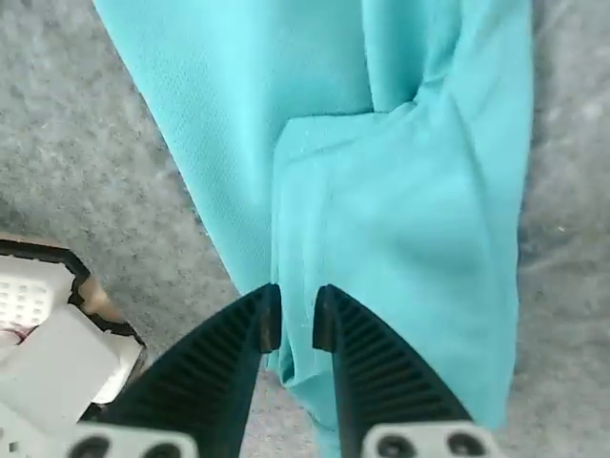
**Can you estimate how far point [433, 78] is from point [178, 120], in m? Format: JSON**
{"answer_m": 0.095}

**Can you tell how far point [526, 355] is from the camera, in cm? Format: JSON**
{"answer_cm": 19.1}

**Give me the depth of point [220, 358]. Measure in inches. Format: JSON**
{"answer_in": 3.9}

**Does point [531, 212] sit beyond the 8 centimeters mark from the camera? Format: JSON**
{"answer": true}

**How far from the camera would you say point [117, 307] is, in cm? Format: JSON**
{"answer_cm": 23.4}

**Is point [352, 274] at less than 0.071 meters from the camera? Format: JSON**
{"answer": false}

